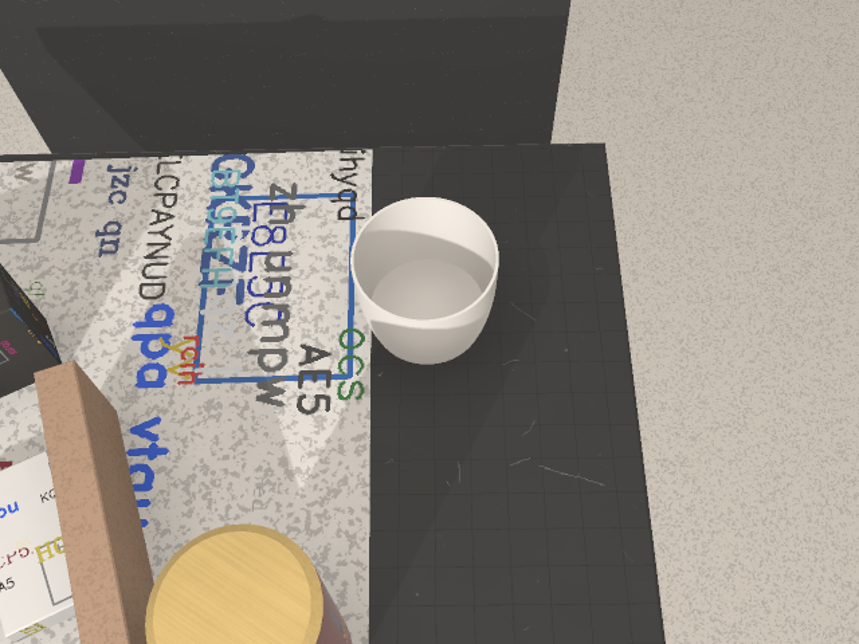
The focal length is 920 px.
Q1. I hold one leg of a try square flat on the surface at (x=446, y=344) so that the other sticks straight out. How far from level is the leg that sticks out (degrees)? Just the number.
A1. 5

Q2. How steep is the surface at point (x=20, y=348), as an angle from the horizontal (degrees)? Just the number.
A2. 90

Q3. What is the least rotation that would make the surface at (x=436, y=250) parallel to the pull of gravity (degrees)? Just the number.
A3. 10

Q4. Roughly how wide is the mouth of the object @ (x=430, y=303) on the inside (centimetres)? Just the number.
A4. 7.4

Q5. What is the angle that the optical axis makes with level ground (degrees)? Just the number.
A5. 62

